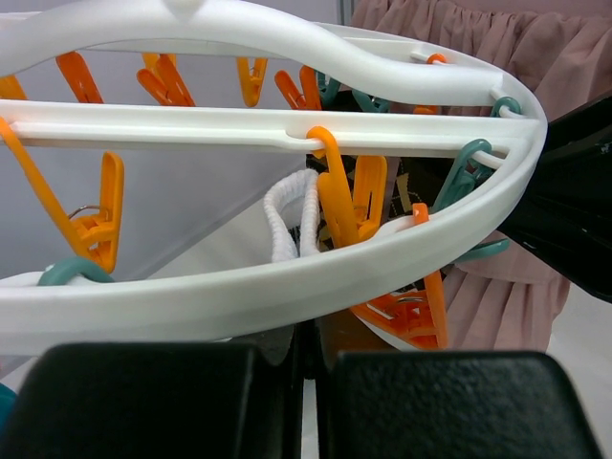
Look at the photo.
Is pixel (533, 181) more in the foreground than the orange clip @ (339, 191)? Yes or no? No
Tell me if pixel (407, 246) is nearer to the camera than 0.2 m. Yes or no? Yes
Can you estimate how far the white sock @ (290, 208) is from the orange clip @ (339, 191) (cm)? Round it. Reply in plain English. The white sock @ (290, 208) lies at a distance from the orange clip @ (339, 191) of about 2 cm.
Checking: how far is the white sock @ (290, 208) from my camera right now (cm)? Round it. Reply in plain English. Seen from the camera, the white sock @ (290, 208) lies at a depth of 14 cm.
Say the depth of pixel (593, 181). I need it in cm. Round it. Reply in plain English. Along the camera's viewing axis, pixel (593, 181) is 14 cm out.
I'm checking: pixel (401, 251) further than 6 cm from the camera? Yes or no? Yes
